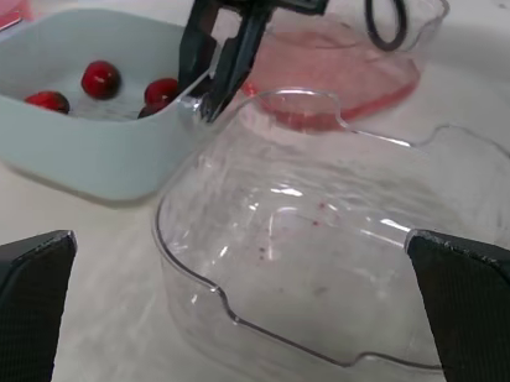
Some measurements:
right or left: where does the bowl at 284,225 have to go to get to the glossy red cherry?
left
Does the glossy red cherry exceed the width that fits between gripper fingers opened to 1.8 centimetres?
yes
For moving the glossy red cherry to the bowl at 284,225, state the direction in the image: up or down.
down
